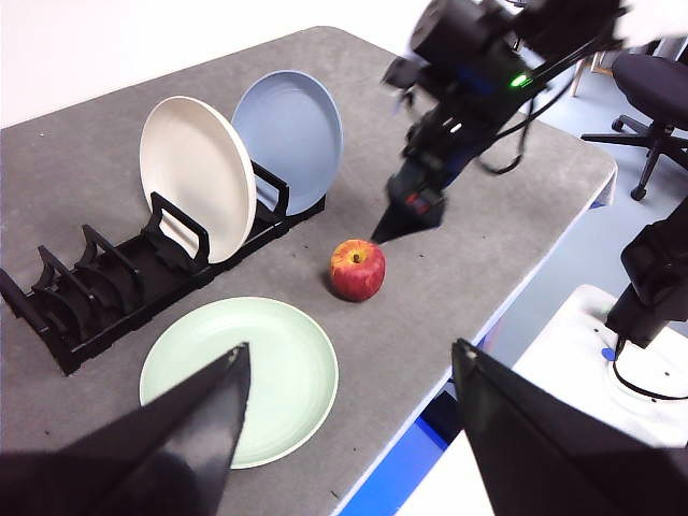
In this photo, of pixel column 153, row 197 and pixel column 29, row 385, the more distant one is pixel column 153, row 197.
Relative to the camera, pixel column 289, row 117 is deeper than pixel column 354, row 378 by 14.7 cm.
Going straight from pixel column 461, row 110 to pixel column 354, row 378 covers 30.8 cm.
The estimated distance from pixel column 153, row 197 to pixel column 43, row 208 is 19.3 cm.
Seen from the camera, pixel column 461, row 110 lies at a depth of 43.8 cm.
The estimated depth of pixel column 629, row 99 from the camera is 209.9 cm.
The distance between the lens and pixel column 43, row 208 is 68.5 cm.
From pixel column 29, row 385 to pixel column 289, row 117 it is 45.6 cm.
